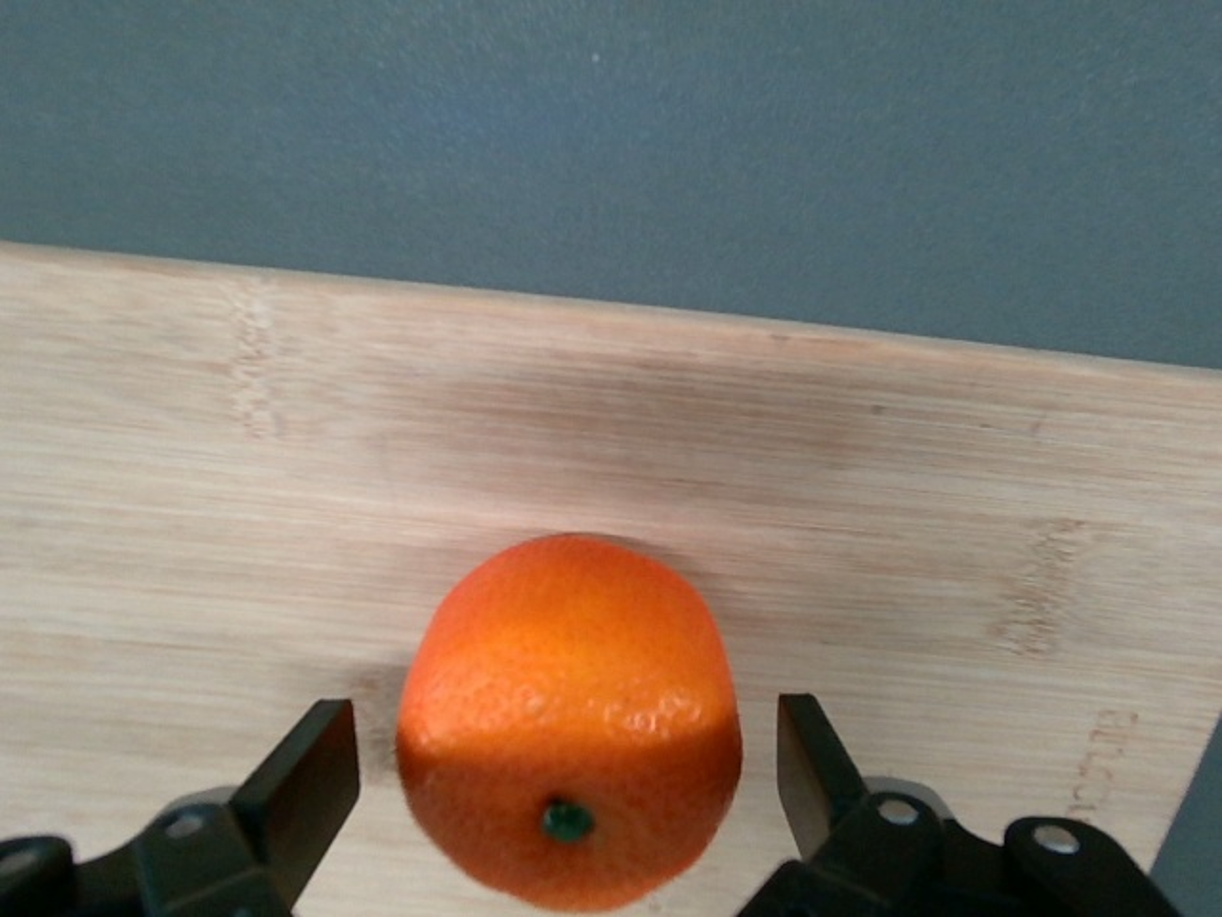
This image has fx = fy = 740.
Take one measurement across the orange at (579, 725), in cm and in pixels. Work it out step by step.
True span ≈ 6.6 cm
Endpoints: (414, 659), (733, 787)
Apparent span = sqrt((733 - 414)^2 + (787 - 659)^2) = 344 px
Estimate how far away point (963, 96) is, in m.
0.154
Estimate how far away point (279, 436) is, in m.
0.165
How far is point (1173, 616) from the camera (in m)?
0.178
